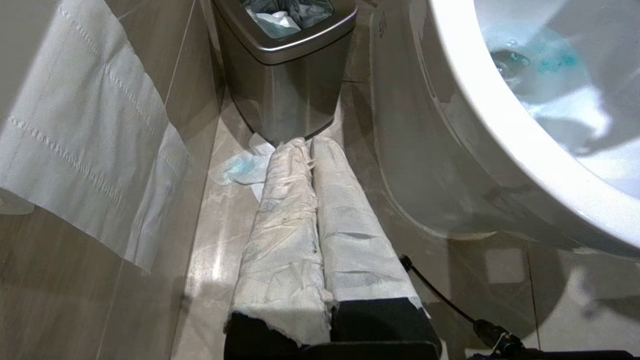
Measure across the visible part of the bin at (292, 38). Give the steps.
Real span ~ 22.2 cm
Edges: (222, 53), (354, 26)
Span in pixels = sqrt((354 - 222)**2 + (53 - 26)**2) = 135 px
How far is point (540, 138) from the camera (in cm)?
34.3
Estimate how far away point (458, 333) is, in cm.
67.3
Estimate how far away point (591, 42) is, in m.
0.540
